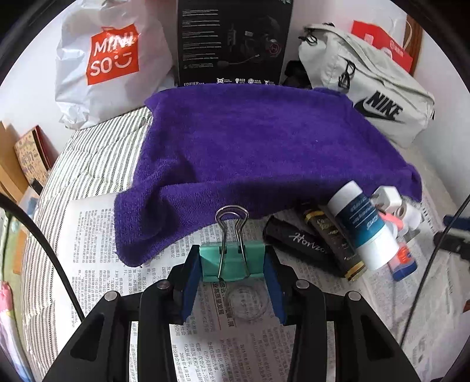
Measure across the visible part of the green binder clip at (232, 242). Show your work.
Physical size ≈ 3.7 cm
Edges: (200, 245), (258, 241)
Size in the image = √((258 − 200)² + (245 − 241)²) = 58 px
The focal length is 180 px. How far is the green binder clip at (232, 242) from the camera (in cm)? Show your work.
Depth = focal length × physical size ÷ size in the image = 180 × 3.7 ÷ 58 = 11.5 cm
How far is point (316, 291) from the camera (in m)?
0.068
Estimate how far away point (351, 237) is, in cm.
12.6
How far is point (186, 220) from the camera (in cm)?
13.0
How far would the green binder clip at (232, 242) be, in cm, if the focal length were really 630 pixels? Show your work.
Depth = focal length × physical size ÷ size in the image = 630 × 3.7 ÷ 58 = 40.2 cm
